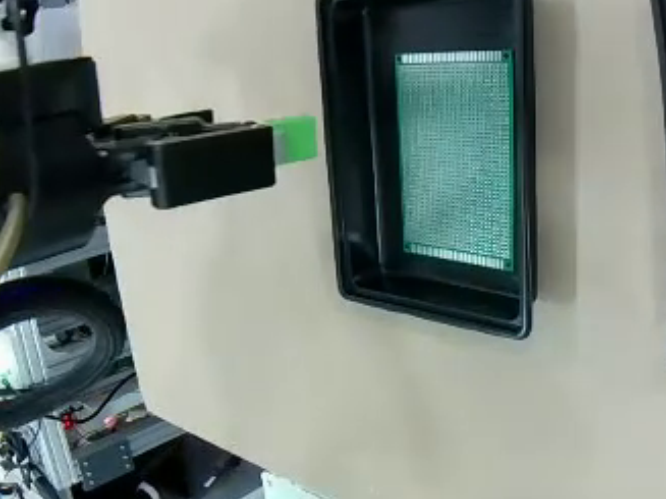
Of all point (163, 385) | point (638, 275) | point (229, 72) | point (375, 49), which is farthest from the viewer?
point (163, 385)

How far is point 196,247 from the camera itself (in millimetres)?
627

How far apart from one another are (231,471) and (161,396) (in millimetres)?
1829

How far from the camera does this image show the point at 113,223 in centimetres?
73.9

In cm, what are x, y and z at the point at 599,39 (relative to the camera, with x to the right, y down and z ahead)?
(12.5, -10.4, 32.5)

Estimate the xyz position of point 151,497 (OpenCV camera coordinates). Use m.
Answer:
(-0.662, 0.869, 2.447)

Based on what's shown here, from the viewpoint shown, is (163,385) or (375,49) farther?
(163,385)

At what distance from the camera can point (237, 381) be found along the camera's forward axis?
63.1 centimetres

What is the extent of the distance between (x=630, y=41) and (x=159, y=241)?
1.562ft

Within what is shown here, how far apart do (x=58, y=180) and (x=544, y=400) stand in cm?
28.3

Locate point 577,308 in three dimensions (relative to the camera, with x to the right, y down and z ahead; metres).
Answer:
(0.129, 0.030, 0.369)

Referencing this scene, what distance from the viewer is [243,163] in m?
0.324

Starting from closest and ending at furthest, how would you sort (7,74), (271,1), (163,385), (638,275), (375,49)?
(7,74), (638,275), (375,49), (271,1), (163,385)

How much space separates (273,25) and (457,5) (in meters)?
0.156

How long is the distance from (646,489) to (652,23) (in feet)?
0.802

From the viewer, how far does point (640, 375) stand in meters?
0.348

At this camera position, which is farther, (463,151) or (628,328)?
(463,151)

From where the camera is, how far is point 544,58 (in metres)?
0.350

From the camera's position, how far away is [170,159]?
0.996ft

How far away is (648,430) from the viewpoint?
35.0cm

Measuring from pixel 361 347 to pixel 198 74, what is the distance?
9.96 inches

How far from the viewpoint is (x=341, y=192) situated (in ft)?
1.437
